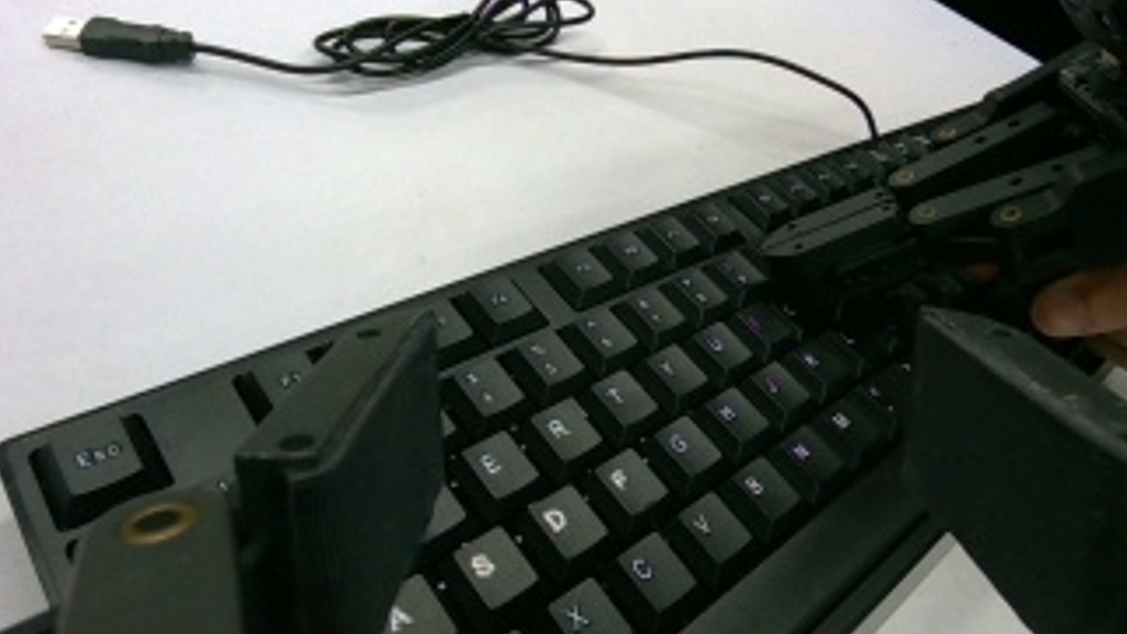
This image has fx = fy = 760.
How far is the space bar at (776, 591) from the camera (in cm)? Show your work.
True size ≈ 1.6 cm
Edge pixels: (757, 569), (810, 629)
Apparent size = √((810 − 757)² + (629 − 569)²) = 80 px
Distance from the camera = focal length × true size ÷ apparent size = 760 × 1.6 ÷ 80 = 15.2 cm
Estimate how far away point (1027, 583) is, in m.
0.078
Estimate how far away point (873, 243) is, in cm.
22.1
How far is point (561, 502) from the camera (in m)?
0.164
